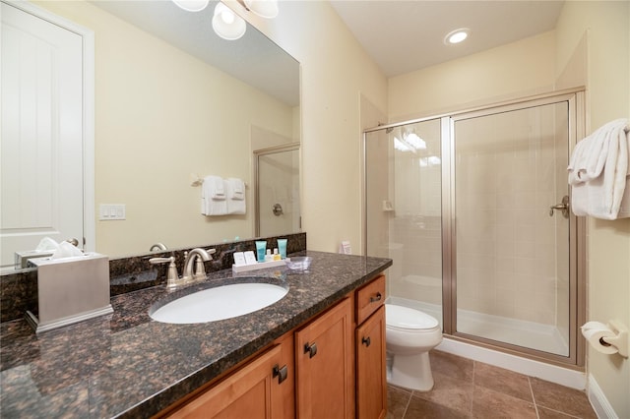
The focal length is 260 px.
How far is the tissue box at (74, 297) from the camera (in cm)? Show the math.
Edges: (26, 311), (113, 311)
Actual size ≈ 20.2 cm
Size in pixels = 113 - 26 = 87 px
Depth = focal length × actual size / size in pixels = 260 × 20.2 / 87 = 60.4 cm
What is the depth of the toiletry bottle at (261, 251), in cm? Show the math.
Edges: (261, 240), (261, 262)
Actual size ≈ 10.0 cm
Size in pixels = 262 - 240 = 22 px
Depth = focal length × actual size / size in pixels = 260 × 10.0 / 22 = 118.2 cm
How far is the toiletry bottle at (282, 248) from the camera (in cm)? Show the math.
Edges: (282, 238), (282, 258)
Actual size ≈ 10.0 cm
Size in pixels = 258 - 238 = 20 px
Depth = focal length × actual size / size in pixels = 260 × 10.0 / 20 = 130.0 cm
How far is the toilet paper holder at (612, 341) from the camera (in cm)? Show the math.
Edges: (618, 321), (618, 354)
Actual size ≈ 14.4 cm
Size in pixels = 354 - 321 = 33 px
Depth = focal length × actual size / size in pixels = 260 × 14.4 / 33 = 113.5 cm
